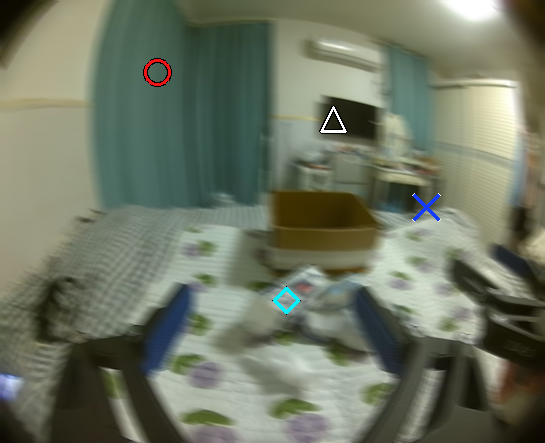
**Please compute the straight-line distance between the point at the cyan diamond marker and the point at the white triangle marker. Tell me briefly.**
My estimate is 225.7 cm.

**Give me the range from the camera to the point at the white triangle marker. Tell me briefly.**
Estimated at 198.6 cm.

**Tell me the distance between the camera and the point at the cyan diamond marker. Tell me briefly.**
It's about 24.4 cm away.

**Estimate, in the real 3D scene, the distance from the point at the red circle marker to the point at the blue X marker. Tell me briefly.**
Just about 308.8 cm.

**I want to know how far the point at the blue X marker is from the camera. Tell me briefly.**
Roughly 208.4 cm from the viewpoint.

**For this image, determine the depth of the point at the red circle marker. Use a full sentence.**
The camera is 106.2 cm from the point at the red circle marker.

